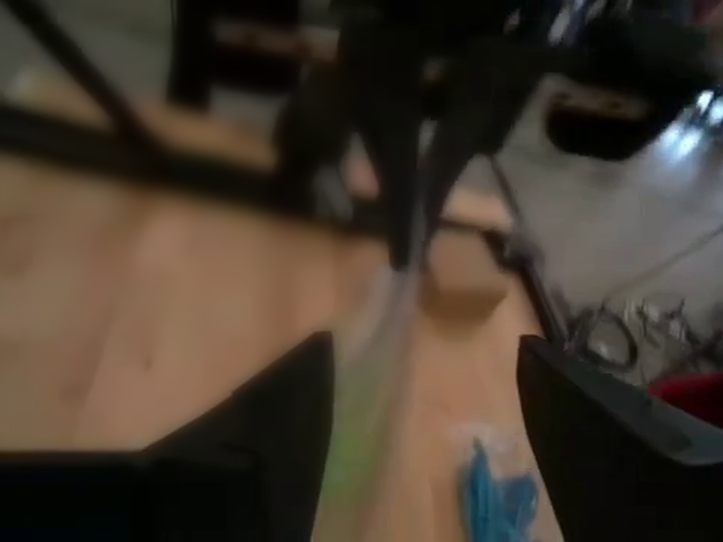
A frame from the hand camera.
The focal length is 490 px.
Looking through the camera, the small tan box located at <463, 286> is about 59 centimetres away.
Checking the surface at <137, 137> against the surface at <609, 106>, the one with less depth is the surface at <609, 106>.
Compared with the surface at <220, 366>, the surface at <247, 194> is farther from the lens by 15 centimetres.
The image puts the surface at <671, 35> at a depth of 16 centimetres.
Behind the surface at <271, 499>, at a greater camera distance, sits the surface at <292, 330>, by 45 centimetres.
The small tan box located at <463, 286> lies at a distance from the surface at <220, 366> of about 30 centimetres.
